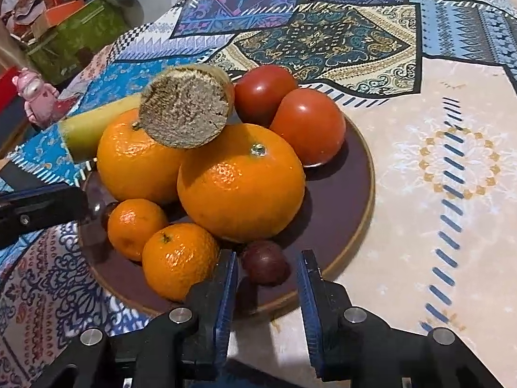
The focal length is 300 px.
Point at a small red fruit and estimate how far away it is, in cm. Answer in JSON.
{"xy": [308, 119], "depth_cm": 16.0}
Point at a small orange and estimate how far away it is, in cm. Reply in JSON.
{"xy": [181, 254], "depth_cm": 12.2}
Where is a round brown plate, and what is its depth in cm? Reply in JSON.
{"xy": [332, 222], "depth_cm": 15.3}
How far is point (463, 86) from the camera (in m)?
0.20
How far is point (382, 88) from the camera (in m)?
0.23
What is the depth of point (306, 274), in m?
0.10
